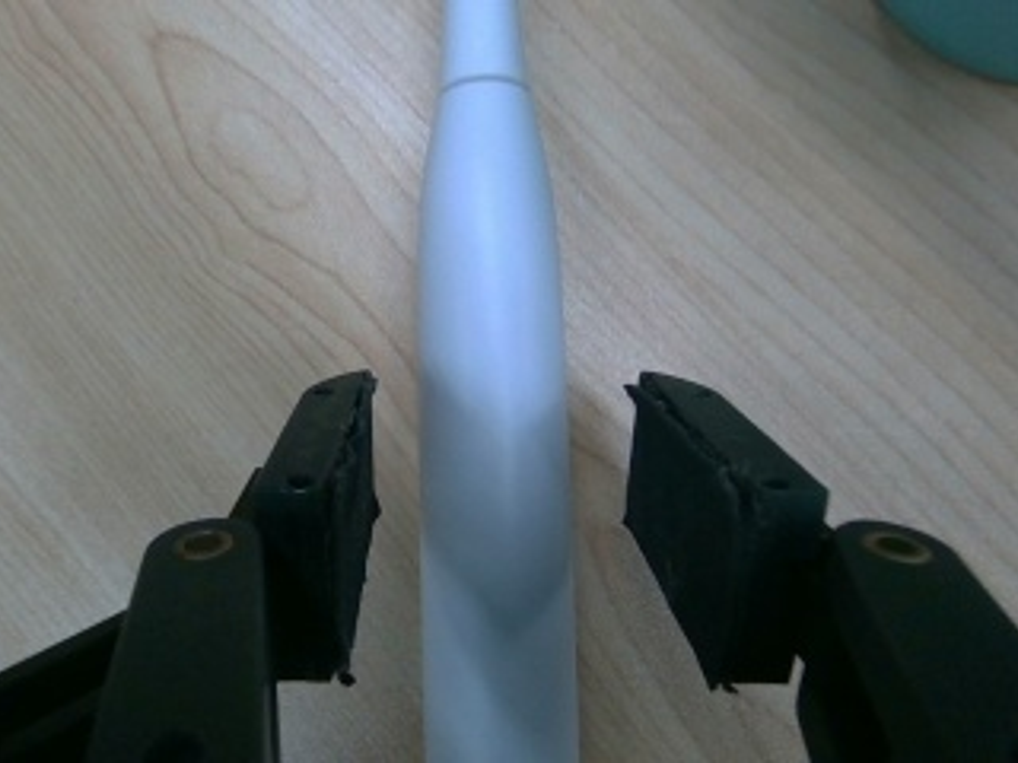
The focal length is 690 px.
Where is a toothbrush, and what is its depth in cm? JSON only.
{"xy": [497, 621], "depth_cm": 10.8}
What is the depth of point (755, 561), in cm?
7.0
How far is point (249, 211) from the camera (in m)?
0.13
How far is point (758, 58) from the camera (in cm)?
12.9
